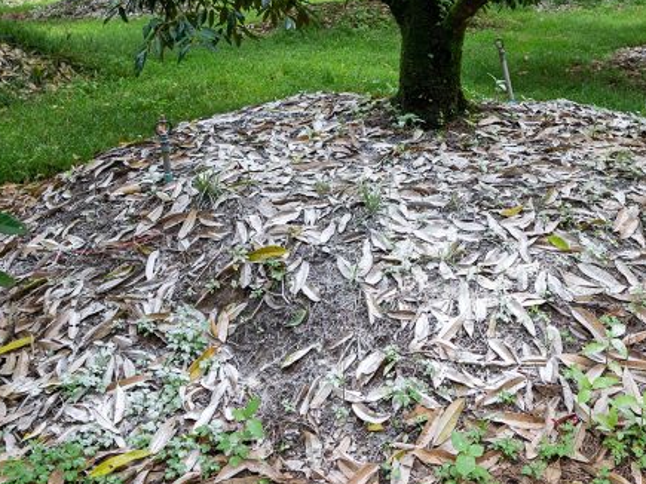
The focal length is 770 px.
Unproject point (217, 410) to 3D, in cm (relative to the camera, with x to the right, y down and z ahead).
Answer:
(-31, 51, 251)

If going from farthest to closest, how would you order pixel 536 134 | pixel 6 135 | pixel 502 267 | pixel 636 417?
pixel 6 135, pixel 536 134, pixel 502 267, pixel 636 417

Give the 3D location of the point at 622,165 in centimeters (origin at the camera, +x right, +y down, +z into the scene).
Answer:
(135, -34, 329)

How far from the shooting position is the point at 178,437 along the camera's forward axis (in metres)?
2.45

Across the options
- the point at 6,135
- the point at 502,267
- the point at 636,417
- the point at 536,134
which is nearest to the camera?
the point at 636,417

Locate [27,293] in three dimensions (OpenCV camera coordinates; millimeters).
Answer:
(-1099, 182, 3129)

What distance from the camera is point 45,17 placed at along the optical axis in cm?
1562

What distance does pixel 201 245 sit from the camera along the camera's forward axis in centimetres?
309

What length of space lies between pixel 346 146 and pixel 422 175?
1.70 ft

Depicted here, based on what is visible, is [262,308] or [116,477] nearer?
[116,477]

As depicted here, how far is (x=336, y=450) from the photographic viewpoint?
2334 millimetres

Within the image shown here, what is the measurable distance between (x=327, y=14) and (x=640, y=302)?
10369mm

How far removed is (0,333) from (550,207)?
2.10 m

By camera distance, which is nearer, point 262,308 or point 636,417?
point 636,417

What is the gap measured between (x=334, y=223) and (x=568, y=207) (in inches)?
37.2

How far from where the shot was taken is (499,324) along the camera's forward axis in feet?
8.45

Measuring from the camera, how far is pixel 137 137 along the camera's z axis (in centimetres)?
474

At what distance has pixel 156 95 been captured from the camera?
6570 millimetres

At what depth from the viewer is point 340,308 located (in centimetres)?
271

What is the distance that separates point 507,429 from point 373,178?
1.37 m

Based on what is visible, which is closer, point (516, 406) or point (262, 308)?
point (516, 406)

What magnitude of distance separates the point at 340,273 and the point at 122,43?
851 cm

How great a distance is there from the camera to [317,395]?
2478mm
